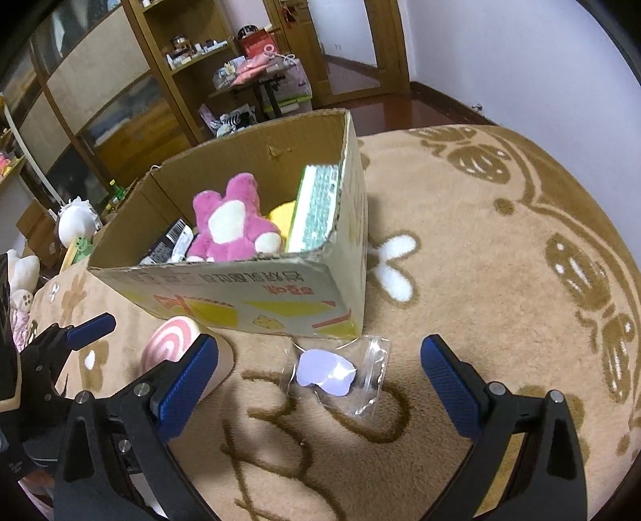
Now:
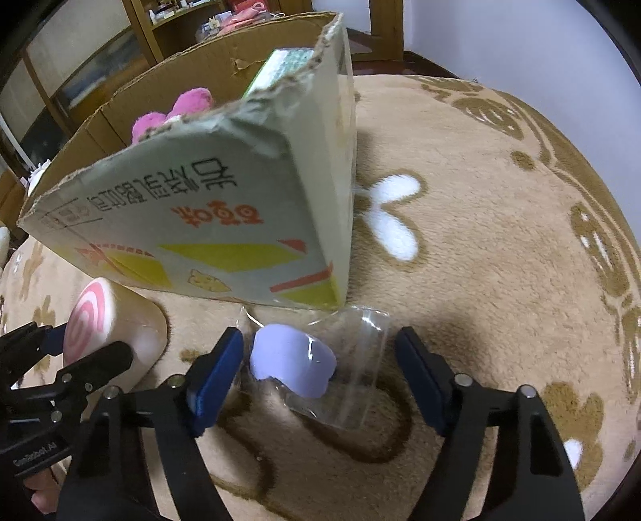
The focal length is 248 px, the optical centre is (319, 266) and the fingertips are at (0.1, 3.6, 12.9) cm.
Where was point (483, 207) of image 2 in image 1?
[463, 256]
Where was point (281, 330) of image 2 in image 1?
[319, 352]
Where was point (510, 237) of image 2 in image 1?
[484, 277]
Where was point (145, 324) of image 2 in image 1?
[220, 352]
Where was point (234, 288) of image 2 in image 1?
[287, 326]
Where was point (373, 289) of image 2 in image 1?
[380, 323]
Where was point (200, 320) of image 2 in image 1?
[257, 349]
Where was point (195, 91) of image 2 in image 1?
[242, 177]
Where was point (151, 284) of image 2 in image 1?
[216, 324]
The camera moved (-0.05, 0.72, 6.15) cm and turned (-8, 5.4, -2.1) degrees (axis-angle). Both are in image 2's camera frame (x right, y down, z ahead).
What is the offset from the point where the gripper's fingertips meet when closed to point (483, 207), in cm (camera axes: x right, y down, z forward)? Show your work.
In image 1: (463, 256)
Lens distortion: too large to triangulate
Estimated depth ≈ 13.3 cm
Right of the camera ≈ 10.7 cm
Down from the camera ≈ -3.8 cm
From the fingertips = (right, down, depth) - fingertips = (10.7, -3.8, 13.3) - (0.1, 3.6, 12.9) = (10.6, -7.4, 0.4) cm
Between the fingers? no
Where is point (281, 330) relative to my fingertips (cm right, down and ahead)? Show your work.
In image 1: (319, 352)
Lens distortion: too large to triangulate
Estimated depth ≈ 11.3 cm
Right of the camera = (x - centre x) × depth / focal length = (281 - 319) × 11.3 / 248 = -1.7 cm
Down from the camera = (y - centre y) × depth / focal length = (330 - 266) × 11.3 / 248 = 2.9 cm
From the fingertips = (right, down, depth) - fingertips = (-1.7, 2.9, 11.3) - (0.1, 3.6, 12.9) = (-1.8, -0.7, -1.6) cm
Between the fingers? maybe
